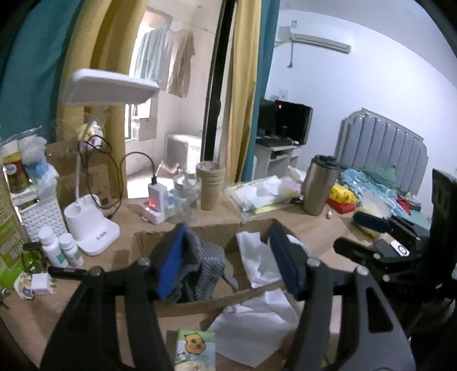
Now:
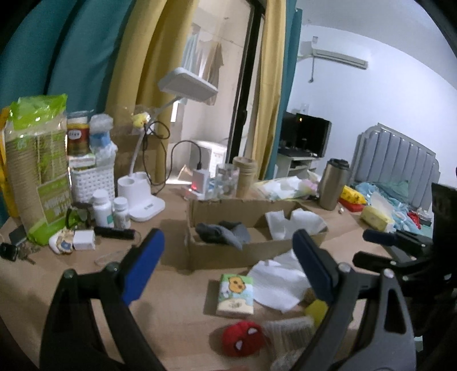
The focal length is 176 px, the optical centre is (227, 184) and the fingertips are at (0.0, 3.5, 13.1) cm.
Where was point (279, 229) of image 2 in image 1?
[253, 258]
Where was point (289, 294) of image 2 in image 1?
[261, 345]
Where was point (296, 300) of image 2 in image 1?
[269, 350]
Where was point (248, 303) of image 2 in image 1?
[209, 365]
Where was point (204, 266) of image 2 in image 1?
[158, 313]
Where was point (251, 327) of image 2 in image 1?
out of view
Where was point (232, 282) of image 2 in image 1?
[189, 341]
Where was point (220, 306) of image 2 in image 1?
[177, 368]
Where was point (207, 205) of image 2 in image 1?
[158, 238]
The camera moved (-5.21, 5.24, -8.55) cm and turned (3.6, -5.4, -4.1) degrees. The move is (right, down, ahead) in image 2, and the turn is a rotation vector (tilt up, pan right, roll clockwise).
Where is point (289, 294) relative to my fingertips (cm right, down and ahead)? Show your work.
Same point in image 1: (261, 345)
Lens distortion: too large to triangulate
Depth by eye ≈ 22.1 cm
Right of the camera ≈ 9.6 cm
Down from the camera ≈ 17.1 cm
From the fingertips = (right, down, depth) - fingertips = (9.6, 17.1, 22.1) - (0.0, 3.5, 13.1) = (9.6, 13.6, 9.0) cm
Would the fingertips close on that exact spot? no
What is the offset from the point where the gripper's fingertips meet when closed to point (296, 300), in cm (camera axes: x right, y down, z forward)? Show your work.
Same point in image 1: (269, 350)
Lens distortion: too large to triangulate
Depth by eye ≈ 21.1 cm
Right of the camera ≈ 10.6 cm
Down from the camera ≈ 17.7 cm
From the fingertips = (right, down, depth) - fingertips = (10.6, 17.7, 21.1) - (0.0, 3.5, 13.1) = (10.6, 14.2, 8.0) cm
Would the fingertips close on that exact spot? no
